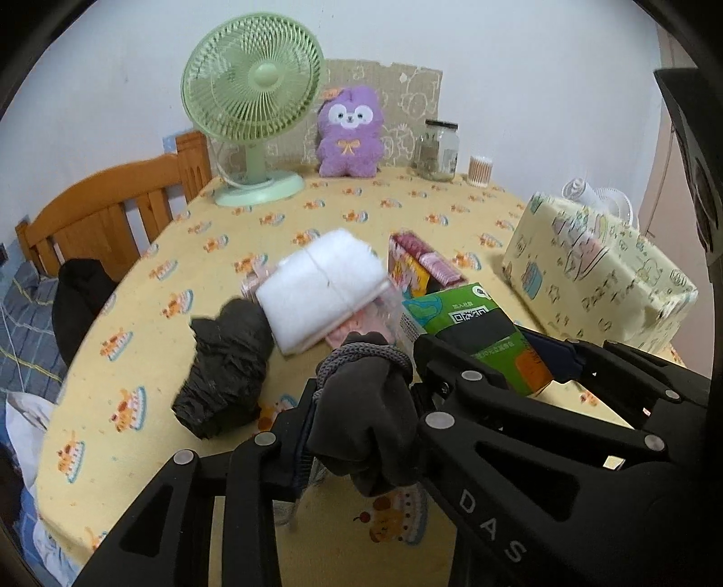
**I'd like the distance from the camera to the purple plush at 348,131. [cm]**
The purple plush at 348,131 appears at a camera distance of 46.6 cm.

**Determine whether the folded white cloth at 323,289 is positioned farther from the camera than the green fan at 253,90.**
No

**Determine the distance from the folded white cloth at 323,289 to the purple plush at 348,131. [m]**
distance from the folded white cloth at 323,289 to the purple plush at 348,131 is roughly 0.448 m

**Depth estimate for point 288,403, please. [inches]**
Relative to the camera, point 288,403 sits at a depth of 6.3 in.

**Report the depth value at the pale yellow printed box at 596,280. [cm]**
The camera sees the pale yellow printed box at 596,280 at a depth of 14.4 cm.

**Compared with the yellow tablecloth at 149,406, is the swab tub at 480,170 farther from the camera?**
Yes

